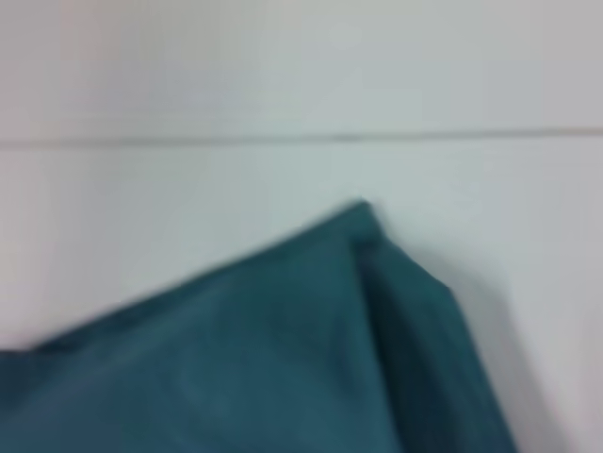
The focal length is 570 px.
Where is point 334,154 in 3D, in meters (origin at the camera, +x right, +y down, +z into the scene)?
(0.017, -0.047, 0.356)

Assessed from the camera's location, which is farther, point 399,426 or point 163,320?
point 163,320

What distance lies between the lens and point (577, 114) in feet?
1.074

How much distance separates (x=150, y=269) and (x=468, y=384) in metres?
0.197

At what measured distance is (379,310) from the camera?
0.305 m

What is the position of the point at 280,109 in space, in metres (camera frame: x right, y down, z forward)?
(-0.018, -0.080, 0.380)

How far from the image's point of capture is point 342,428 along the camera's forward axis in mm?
283

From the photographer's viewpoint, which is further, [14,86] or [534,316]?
[14,86]

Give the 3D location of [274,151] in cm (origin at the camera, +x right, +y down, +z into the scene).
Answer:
(-2.1, -5.0, 36.8)

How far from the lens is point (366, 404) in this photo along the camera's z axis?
0.285 meters

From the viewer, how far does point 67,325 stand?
35.1 centimetres

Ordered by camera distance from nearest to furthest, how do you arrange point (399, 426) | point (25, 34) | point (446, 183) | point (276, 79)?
1. point (399, 426)
2. point (446, 183)
3. point (276, 79)
4. point (25, 34)

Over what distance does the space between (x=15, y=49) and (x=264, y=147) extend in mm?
244

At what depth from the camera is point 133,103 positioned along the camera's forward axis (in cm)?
41.2

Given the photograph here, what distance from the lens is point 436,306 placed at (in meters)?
0.297

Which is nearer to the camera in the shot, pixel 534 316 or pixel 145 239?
pixel 534 316

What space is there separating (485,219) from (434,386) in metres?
0.096

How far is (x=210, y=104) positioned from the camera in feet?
1.296

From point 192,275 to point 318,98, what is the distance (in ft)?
0.461

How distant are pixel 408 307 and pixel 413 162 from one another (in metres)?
0.091

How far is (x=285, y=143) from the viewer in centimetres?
36.8

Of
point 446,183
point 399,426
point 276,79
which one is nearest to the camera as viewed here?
point 399,426

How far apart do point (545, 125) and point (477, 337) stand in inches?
5.15
